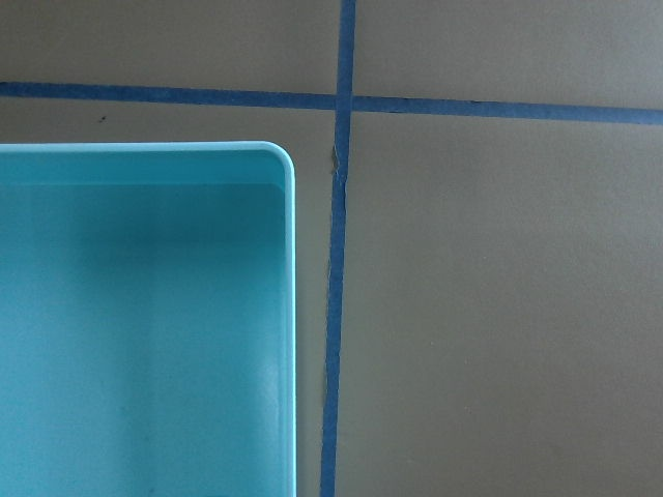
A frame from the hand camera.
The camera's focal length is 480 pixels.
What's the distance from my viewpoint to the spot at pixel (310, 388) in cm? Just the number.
33.3
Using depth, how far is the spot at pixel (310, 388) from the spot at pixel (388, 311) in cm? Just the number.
7.7
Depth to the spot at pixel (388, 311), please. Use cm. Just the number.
33.2
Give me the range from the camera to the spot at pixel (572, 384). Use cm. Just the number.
33.7
